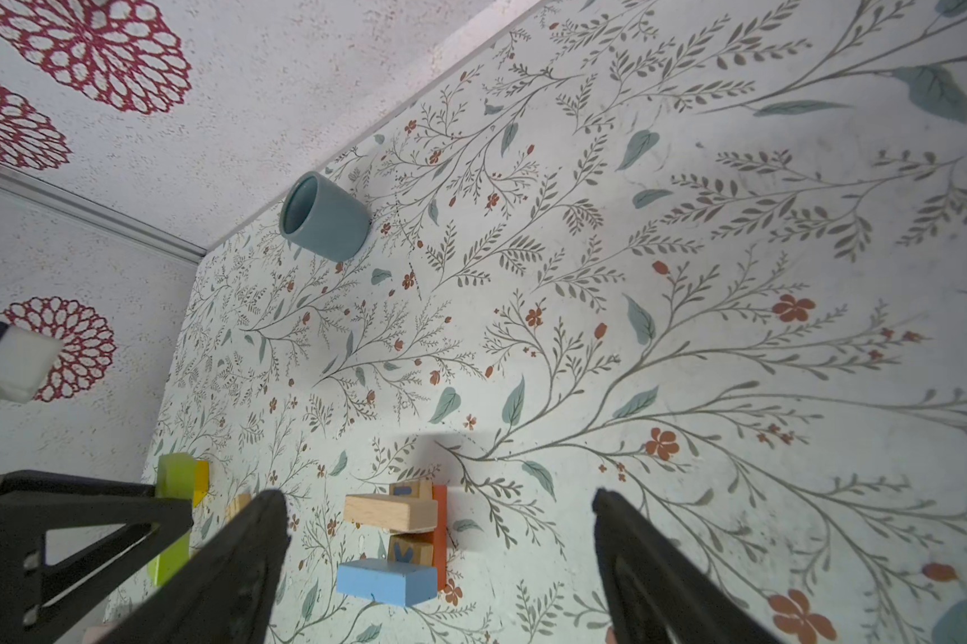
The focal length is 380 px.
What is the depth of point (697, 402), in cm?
20.1
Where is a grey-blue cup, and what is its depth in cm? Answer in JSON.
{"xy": [322, 215], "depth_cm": 39.1}
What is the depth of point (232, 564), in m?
0.071
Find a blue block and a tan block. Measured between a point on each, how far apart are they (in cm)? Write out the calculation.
Blue block: pixel (401, 584), depth ≈ 21.0 cm
Tan block: pixel (405, 514), depth ≈ 22.2 cm
Offset across the image ≈ 3.0 cm
Depth offset = 22.2 - 21.0 = 1.2 cm
Total distance = √(offset across the image² + depth offset²) = √(3.0² + 1.2²) = 3.2 cm
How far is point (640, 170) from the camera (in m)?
0.259
